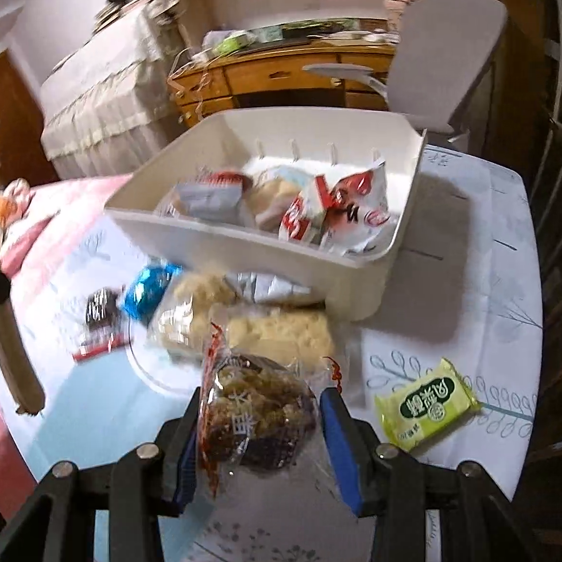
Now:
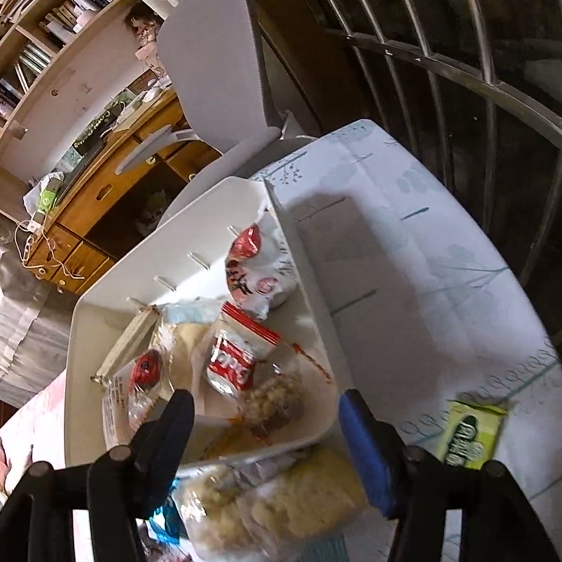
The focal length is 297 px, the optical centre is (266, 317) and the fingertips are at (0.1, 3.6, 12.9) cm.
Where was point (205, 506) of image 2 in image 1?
[195, 296]
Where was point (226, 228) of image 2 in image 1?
[371, 147]
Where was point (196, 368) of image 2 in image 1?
[271, 209]
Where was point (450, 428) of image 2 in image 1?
[431, 378]
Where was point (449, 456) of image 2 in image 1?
[415, 397]
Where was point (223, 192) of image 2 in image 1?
[390, 122]
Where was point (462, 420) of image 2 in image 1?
[443, 377]
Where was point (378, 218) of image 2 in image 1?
[477, 225]
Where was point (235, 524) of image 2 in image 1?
[205, 326]
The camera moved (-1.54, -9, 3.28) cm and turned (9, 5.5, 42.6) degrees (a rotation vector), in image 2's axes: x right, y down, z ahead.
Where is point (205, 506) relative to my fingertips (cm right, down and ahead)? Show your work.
Same point in image 1: (195, 296)
Lens distortion: too large to triangulate
Depth: about 21.4 cm
Right of the camera: about -5.3 cm
Down from the camera: about 16.2 cm
Offset = (right, down, depth) - fingertips = (-5.3, 16.2, 21.4) - (0.1, 3.6, 12.9) = (-5.4, 12.6, 8.5) cm
Would closing now pinch that exact spot? no
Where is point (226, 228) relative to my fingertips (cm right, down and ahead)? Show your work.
Same point in image 1: (371, 147)
Lens distortion: too large to triangulate
Depth: about 32.0 cm
Right of the camera: about -4.5 cm
Down from the camera: about -10.0 cm
Offset = (right, down, depth) - fingertips = (-4.5, -10.0, 32.0) - (0.1, 3.6, 12.9) = (-4.6, -13.6, 19.1) cm
Would closing now pinch that exact spot? no
